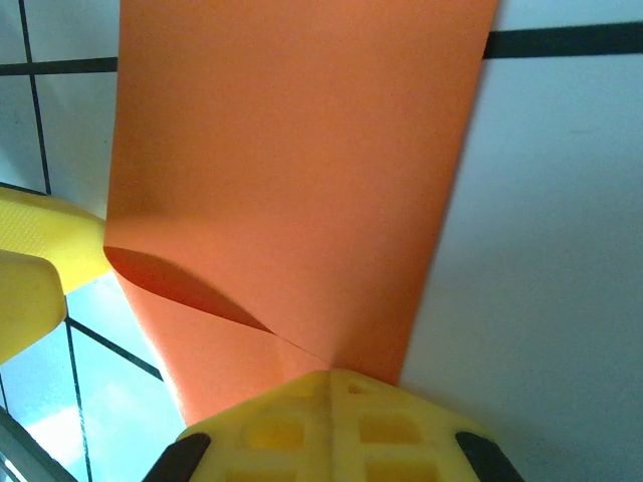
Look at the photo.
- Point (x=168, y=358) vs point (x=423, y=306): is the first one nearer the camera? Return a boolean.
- false
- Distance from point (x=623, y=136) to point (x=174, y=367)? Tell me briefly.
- From point (x=174, y=367) to point (x=623, y=136) it is 12.8 cm.
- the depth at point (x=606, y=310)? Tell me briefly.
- The estimated depth of point (x=606, y=310) from the camera is 6.1 cm.
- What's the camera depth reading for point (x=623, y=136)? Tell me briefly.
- The camera sees point (x=623, y=136) at a depth of 5.5 cm.
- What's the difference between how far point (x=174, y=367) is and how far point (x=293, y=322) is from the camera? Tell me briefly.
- Relative to the camera, point (x=174, y=367) is deeper than point (x=293, y=322) by 3.1 cm.
